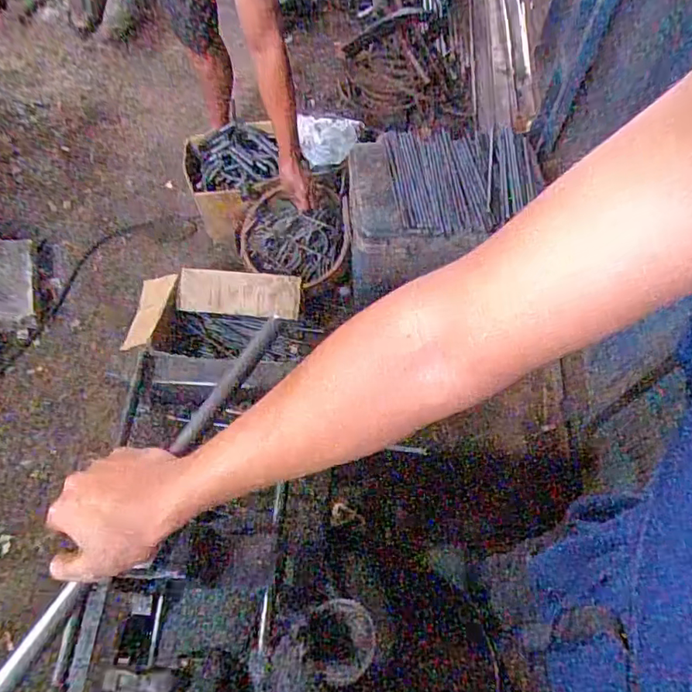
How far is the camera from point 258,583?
57.7 cm

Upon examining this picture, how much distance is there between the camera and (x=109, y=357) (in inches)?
62.41

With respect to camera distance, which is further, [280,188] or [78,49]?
[78,49]

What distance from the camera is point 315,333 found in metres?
1.542

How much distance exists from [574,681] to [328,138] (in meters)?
1.678

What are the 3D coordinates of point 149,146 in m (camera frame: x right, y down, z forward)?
(-0.761, -0.774, 2.095)

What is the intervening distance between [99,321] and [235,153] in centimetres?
64.7

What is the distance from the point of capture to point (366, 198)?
4.584 feet

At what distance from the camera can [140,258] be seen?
1.695 meters

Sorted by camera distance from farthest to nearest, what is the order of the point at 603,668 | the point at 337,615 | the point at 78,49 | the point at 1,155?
1. the point at 78,49
2. the point at 1,155
3. the point at 337,615
4. the point at 603,668

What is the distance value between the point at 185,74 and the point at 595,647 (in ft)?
6.506

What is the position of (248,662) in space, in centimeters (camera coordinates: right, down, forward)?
(-10.1, 32.9, 54.9)

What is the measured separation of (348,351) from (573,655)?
437 mm

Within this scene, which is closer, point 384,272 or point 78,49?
point 384,272

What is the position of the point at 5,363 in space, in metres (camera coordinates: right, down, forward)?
(-0.951, 0.050, 1.511)

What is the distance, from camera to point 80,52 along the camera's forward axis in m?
2.092

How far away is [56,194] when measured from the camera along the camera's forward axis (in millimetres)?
1766

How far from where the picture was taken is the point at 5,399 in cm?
146.6

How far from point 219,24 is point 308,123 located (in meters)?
0.364

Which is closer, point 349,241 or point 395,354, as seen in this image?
point 395,354

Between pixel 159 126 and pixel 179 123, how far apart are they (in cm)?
8.0

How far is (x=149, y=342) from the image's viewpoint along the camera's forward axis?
1.435m

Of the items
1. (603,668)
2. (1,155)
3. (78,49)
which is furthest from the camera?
(78,49)
